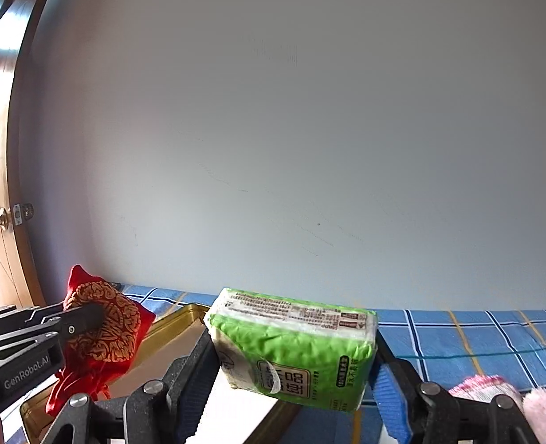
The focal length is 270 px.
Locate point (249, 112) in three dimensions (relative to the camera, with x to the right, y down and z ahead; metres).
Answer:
(-0.039, -0.172, 0.403)

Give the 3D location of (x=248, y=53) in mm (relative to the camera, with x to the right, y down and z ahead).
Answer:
(-43, -277, 383)

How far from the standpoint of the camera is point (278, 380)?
0.093 metres

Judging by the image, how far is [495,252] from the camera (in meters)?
0.329

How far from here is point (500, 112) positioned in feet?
0.940

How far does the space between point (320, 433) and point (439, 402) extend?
19.2cm

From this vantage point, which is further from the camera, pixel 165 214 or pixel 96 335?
pixel 165 214

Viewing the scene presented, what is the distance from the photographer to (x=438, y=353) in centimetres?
27.1

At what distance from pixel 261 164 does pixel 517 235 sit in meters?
0.437

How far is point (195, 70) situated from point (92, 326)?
0.425 m

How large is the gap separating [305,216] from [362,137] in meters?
0.146

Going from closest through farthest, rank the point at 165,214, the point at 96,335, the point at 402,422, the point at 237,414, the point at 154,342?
the point at 402,422
the point at 96,335
the point at 237,414
the point at 154,342
the point at 165,214

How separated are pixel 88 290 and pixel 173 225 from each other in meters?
0.324

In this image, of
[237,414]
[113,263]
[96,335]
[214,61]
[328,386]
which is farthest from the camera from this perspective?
[113,263]

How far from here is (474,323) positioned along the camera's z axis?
0.318 m

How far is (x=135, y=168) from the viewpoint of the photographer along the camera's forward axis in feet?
1.576

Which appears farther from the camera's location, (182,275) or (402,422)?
(182,275)

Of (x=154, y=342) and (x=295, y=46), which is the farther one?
(x=295, y=46)

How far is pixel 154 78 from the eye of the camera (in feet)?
1.427

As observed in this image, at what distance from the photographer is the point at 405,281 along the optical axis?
0.382 metres

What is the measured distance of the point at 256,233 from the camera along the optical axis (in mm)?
437

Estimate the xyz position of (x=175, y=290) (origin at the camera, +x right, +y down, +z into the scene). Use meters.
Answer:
(-0.194, 0.130, 0.503)

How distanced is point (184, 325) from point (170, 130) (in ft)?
1.072
